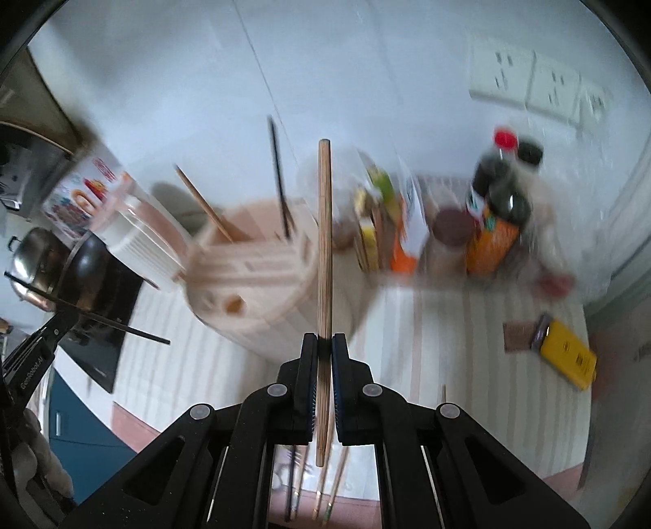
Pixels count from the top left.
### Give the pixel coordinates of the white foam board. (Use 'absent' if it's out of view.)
absent

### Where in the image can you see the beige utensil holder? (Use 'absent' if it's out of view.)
261,265

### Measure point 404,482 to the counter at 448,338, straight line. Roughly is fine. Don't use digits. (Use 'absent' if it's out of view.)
forty-one centimetres

